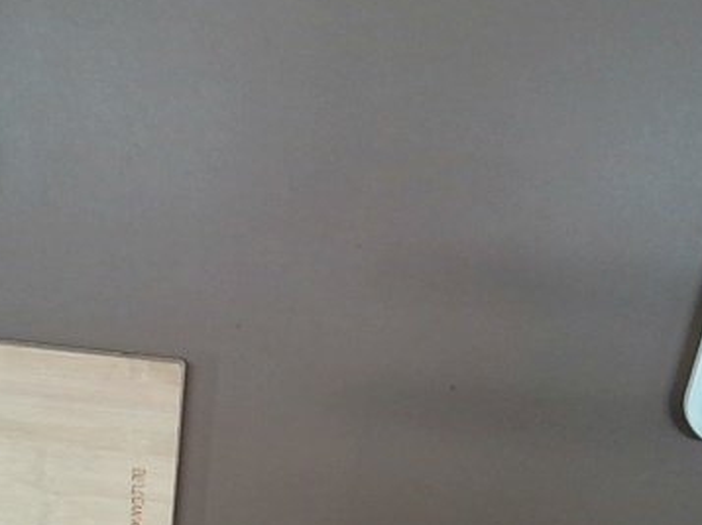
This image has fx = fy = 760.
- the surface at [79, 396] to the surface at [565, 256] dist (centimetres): 37
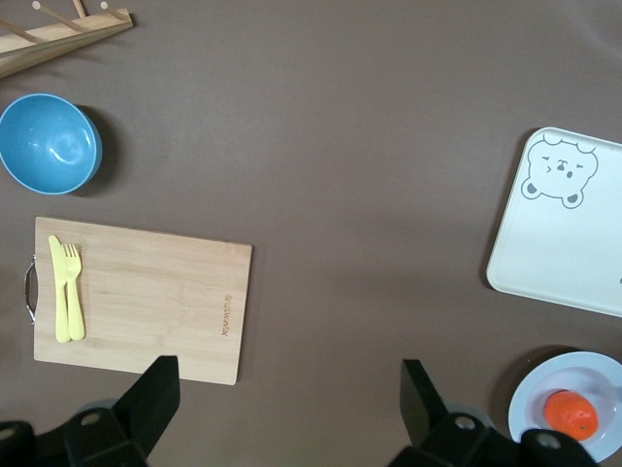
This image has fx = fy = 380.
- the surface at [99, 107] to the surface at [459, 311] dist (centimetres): 65
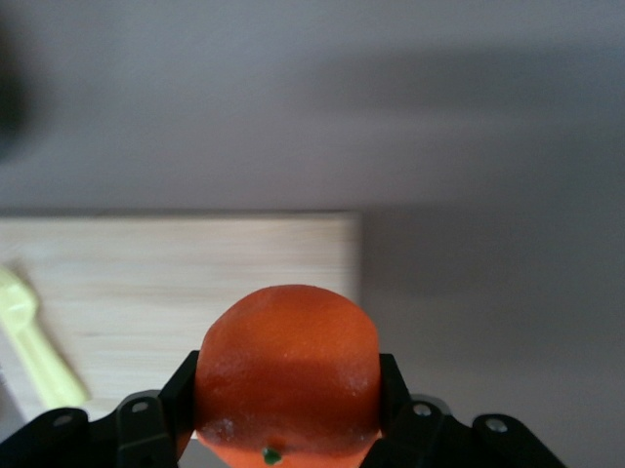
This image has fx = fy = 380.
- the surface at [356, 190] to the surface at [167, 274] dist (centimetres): 15
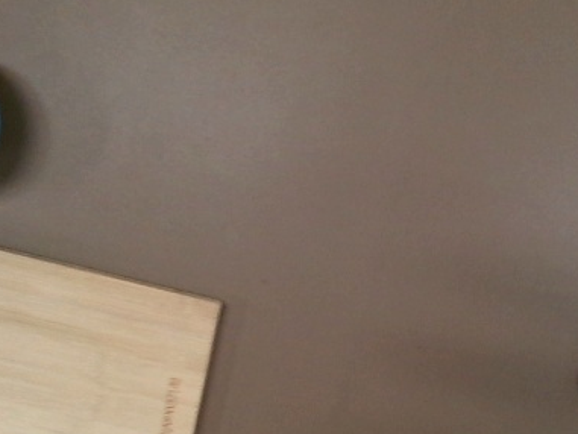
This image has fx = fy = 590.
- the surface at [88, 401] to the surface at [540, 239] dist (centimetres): 48
